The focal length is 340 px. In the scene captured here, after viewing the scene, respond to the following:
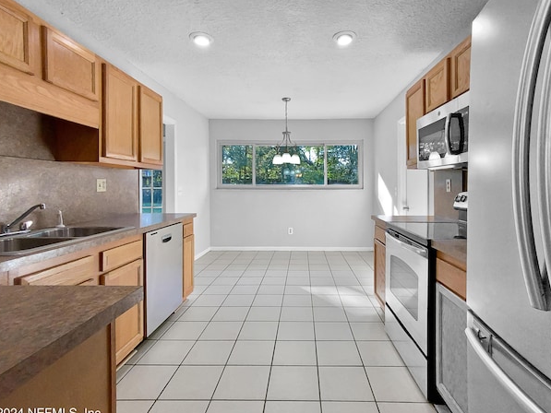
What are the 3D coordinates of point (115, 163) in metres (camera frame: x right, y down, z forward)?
(-1.25, -0.34, 2.70)

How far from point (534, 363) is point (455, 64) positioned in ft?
6.88

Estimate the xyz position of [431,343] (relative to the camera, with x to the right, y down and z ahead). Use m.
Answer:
(0.79, 0.69, 1.69)

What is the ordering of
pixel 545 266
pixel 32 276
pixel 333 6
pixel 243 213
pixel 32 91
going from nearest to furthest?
pixel 545 266 → pixel 32 276 → pixel 32 91 → pixel 333 6 → pixel 243 213

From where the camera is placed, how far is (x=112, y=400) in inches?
33.9

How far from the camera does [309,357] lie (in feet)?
7.36

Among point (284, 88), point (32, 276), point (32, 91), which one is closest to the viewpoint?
point (32, 276)

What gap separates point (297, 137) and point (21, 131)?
4.67 m

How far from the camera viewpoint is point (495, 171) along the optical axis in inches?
34.7

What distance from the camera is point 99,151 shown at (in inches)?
96.5

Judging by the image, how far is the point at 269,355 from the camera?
89.4 inches

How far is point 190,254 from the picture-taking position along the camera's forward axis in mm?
3360

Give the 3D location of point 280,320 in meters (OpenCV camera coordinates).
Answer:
(0.04, 0.97, 2.89)

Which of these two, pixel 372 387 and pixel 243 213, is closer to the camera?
pixel 372 387

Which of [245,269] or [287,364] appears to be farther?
[245,269]

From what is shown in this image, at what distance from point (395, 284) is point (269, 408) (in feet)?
3.86

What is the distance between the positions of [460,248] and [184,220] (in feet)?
7.84

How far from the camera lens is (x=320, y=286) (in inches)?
156

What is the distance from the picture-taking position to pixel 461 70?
7.09 ft

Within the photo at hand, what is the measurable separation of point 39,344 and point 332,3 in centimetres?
263

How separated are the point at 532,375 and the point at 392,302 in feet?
5.75

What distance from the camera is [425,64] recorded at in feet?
11.9
